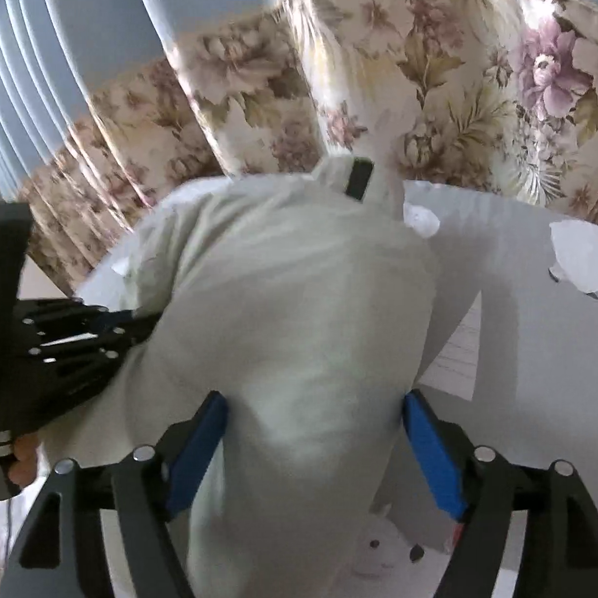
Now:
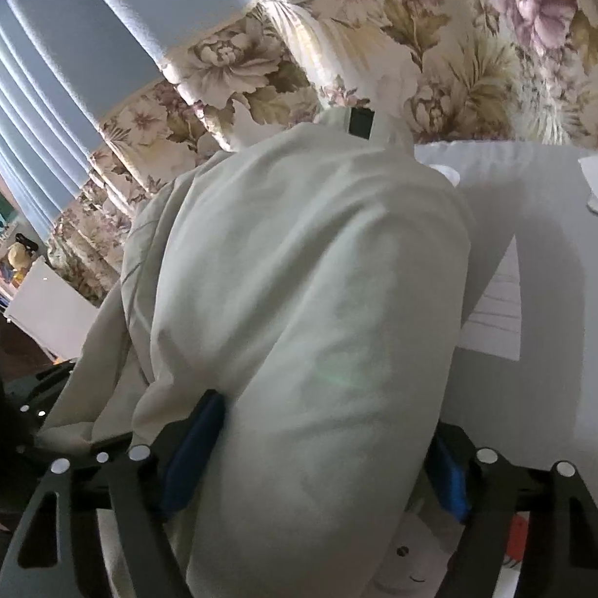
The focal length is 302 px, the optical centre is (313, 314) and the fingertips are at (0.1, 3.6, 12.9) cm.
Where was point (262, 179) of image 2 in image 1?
[264, 225]
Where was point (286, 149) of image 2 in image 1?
[289, 200]
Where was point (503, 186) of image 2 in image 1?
[476, 239]
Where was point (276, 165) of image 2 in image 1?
[278, 213]
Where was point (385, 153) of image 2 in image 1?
[378, 215]
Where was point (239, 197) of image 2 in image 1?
[242, 239]
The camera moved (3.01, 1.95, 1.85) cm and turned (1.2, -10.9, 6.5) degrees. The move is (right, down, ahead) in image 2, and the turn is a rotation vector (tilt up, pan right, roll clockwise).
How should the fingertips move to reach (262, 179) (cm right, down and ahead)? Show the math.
Same point in image 1: (264, 225)
Lens distortion: significant, but it mostly cancels in the depth
Without the rotation = (264, 225) rotated by (-1.2, 10.9, -6.5) degrees = (313, 236)
Shift in y = 236 - 179 = 57 px
Pixels from centre = 236 - 314 = -78 px
Depth = (focal length * move down - pixels from centre * move ahead) / shift = (302 * 1.95 - (-78) * 1.85) / 57 = (588.9 - (-144.3)) / 57 = 733.2 / 57 = 12.9 cm
Right of the camera ~ -2.4 cm
Down from the camera ~ -6.3 cm
From the fingertips = (right, down, depth) - fingertips = (-2.4, -6.3, 12.9) - (0.1, 3.6, 12.9) = (-2.5, -9.9, 0.0) cm
Between the fingers? no
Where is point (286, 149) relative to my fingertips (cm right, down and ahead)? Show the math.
Same point in image 1: (289, 200)
Lens distortion: significant, but it mostly cancels in the depth
Without the rotation = (289, 200) rotated by (-1.2, 10.9, -6.5) degrees = (334, 207)
Shift in y = 207 - 149 = 58 px
Pixels from centre = 207 - 314 = -107 px
Depth = (focal length * move down - pixels from centre * move ahead) / shift = (302 * 1.95 - (-107) * 1.85) / 58 = (588.9 - (-197.95)) / 58 = 786.85 / 58 = 13.6 cm
Right of the camera ~ -1.3 cm
Down from the camera ~ -8.3 cm
From the fingertips = (right, down, depth) - fingertips = (-1.3, -8.3, 13.6) - (0.1, 3.6, 12.9) = (-1.4, -11.9, 0.7) cm
Between the fingers? no
